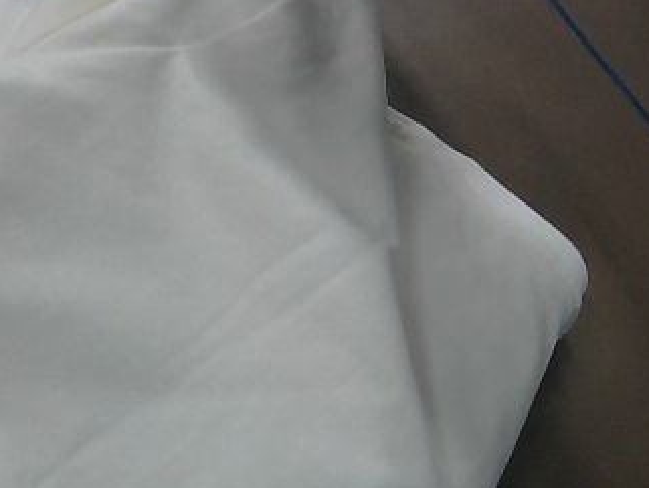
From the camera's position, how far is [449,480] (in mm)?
326

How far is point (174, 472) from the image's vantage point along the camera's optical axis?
0.27m

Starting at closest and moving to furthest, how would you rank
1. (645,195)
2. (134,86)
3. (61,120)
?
(61,120) < (134,86) < (645,195)

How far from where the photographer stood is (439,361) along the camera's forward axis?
35.7 centimetres

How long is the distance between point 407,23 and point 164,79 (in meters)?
0.20

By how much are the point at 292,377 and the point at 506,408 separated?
10.5 centimetres

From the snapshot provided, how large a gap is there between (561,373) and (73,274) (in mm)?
218

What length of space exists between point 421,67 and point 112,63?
0.20 metres

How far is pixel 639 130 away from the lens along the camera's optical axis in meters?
0.58

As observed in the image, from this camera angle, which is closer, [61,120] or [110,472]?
[110,472]

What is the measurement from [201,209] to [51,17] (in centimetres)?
8.5

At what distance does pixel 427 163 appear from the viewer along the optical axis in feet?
1.38

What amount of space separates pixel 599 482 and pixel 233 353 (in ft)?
0.57

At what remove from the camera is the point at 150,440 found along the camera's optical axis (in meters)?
0.27

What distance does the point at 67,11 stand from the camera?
33.0cm

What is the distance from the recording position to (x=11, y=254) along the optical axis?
0.915ft

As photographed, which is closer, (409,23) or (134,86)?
(134,86)

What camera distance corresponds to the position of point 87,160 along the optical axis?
29.9 centimetres

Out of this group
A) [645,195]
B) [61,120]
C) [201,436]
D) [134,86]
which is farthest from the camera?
[645,195]

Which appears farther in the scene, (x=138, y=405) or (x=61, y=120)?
(x=61, y=120)

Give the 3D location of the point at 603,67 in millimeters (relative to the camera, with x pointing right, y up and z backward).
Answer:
(180, 113, -601)

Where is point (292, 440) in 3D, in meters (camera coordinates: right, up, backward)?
(-0.010, -0.061, -0.291)

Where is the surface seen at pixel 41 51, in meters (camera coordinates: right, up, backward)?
(-0.093, 0.063, -0.313)
